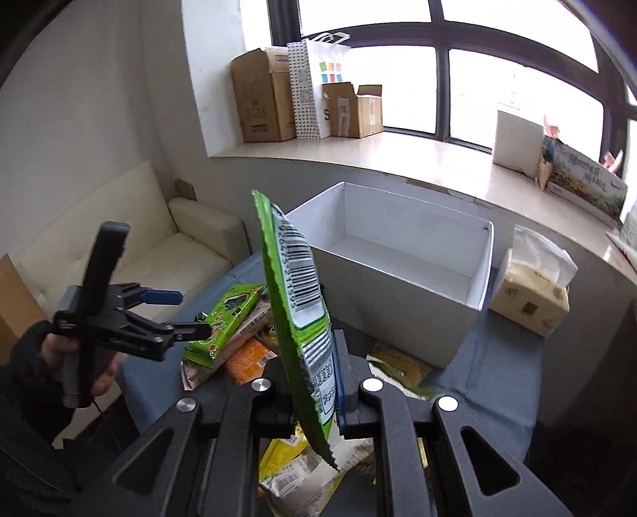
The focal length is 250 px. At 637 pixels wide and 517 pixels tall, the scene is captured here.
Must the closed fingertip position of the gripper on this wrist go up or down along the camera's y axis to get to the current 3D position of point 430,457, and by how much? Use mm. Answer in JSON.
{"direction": "down", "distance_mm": 19}

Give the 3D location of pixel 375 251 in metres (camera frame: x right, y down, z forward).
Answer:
(0.119, -0.046, 0.461)

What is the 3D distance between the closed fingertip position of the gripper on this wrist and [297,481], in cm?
13.4

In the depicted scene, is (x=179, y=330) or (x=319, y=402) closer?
(x=319, y=402)

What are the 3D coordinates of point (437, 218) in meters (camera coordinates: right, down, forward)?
(0.207, -0.096, 0.364)

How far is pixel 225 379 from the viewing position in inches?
11.50

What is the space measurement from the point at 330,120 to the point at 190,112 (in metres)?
0.559

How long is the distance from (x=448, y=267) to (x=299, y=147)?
57.1 centimetres

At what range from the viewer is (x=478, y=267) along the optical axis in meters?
0.331

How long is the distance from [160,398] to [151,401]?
1.9 cm

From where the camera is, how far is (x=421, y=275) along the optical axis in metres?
0.402

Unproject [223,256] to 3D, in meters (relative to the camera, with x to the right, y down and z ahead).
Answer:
(-0.375, -0.080, 0.975)

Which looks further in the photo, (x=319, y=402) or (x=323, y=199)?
(x=323, y=199)

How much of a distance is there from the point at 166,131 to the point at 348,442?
139.9 centimetres

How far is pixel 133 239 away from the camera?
3.367ft

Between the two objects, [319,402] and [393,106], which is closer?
[319,402]

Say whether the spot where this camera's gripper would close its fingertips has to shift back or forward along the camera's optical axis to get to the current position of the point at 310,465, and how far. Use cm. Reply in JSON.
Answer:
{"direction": "forward", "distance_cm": 3.5}

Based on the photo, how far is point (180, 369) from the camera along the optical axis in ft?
1.009

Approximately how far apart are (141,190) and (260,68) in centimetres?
86.1

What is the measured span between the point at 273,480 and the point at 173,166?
1420 millimetres

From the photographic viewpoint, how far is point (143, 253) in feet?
3.580

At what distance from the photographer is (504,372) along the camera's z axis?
9.61 inches

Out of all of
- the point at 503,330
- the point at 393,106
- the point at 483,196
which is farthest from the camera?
the point at 393,106

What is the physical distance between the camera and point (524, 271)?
271mm

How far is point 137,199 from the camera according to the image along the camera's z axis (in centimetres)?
99.5

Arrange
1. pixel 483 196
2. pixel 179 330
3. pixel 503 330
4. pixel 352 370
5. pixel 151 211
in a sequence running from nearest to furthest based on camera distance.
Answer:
pixel 352 370, pixel 179 330, pixel 503 330, pixel 483 196, pixel 151 211

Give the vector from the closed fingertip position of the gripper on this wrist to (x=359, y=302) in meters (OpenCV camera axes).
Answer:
(0.055, -0.004, 0.168)
